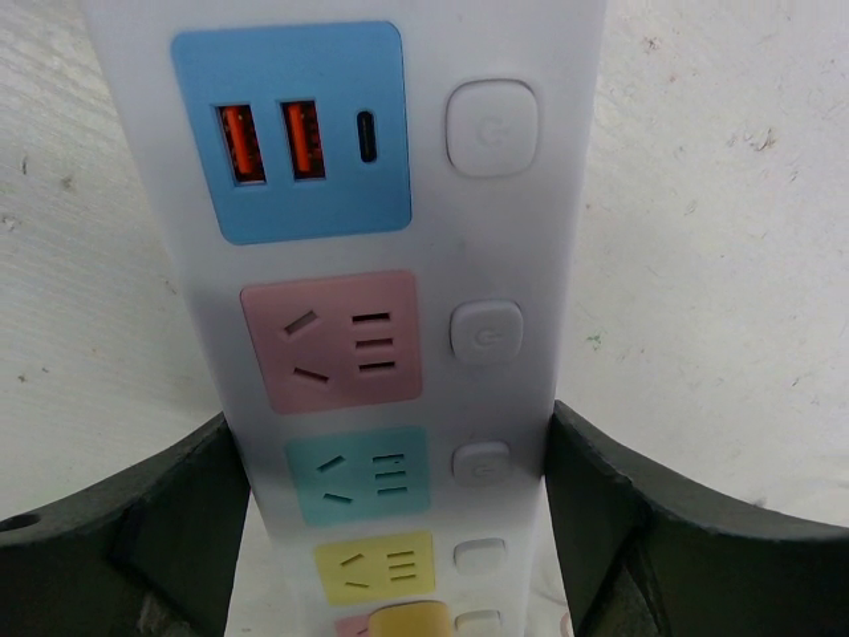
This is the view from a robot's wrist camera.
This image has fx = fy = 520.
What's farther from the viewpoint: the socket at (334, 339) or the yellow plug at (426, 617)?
yellow plug
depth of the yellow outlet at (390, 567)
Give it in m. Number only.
0.151
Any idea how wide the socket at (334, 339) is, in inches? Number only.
1.3
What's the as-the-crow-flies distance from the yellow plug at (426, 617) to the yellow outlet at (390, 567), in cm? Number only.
3.2
